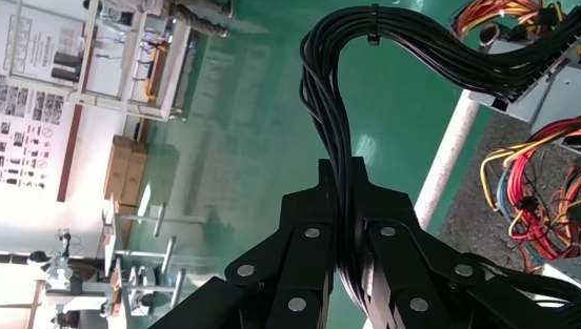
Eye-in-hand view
Prompt: how far away is the spot at pixel 153,81 from the camera in this shot
a. 5.13 m
b. 2.95 m
c. 8.90 m
Response: a. 5.13 m

Prompt: What distance is the spot at pixel 422,259 from the camera at?
a. 0.29 m
b. 0.18 m
c. 0.12 m
d. 0.07 m
Response: c. 0.12 m

Prompt: I'm wondering how far the spot at pixel 173,235 is from the spot at pixel 73,285.
a. 0.22 m
b. 1.03 m
c. 0.48 m
d. 0.10 m
Response: b. 1.03 m

